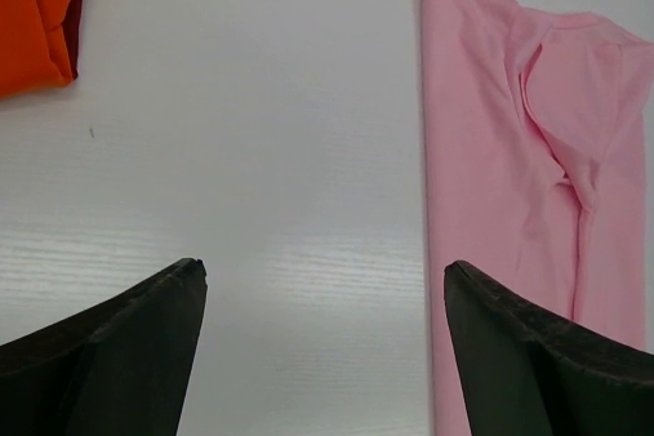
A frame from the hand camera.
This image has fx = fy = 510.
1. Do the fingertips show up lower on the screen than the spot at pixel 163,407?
no
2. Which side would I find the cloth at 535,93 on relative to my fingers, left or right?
right
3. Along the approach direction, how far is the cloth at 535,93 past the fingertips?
295 mm
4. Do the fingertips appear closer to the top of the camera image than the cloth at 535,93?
no
